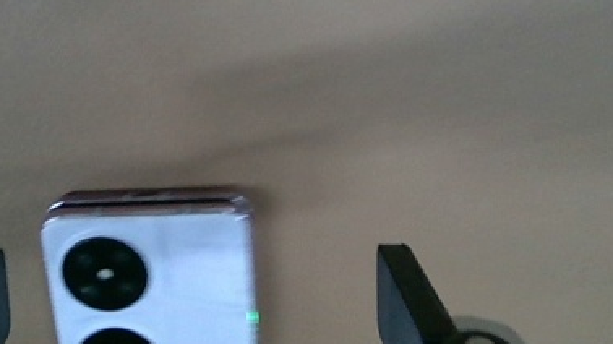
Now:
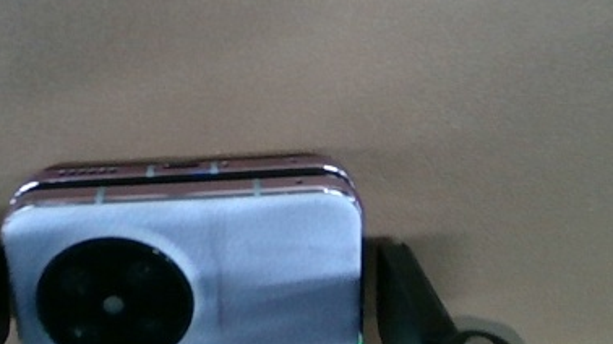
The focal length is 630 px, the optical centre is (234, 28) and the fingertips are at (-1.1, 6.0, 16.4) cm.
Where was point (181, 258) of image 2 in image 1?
[142, 248]
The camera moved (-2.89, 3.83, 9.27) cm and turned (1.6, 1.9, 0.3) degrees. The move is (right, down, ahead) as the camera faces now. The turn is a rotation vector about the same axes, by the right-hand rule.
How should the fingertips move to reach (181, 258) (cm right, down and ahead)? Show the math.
Same point in image 1: (142, 248)
Lens distortion: small
Without the rotation = (142, 248) rotated by (-1.6, -1.9, -0.3) degrees = (121, 270)
Parallax in x = 121 - 181 = -60 px
Pixels from centre = 121 - 234 = -113 px
Depth = (focal length * move right - pixels from centre * move ahead) / parallax = (630 * (-2.89) - (-113) * 9.27) / (-60) = (-1820.7 - (-1047.51)) / (-60) = -773.19 / (-60) = 12.9 cm
Right of the camera = (x - centre x) * depth / focal length = (181 - 234) * 12.9 / 630 = -1.1 cm
Down from the camera = (y - centre y) * depth / focal length = (258 - 28) * 12.9 / 630 = 4.7 cm
Offset = (right, down, depth) - fingertips = (-1.1, 4.7, 12.9) - (-1.1, 6.0, 16.4) = (0.0, -1.3, -3.5) cm
If I closed now, would that point be between the fingertips? maybe
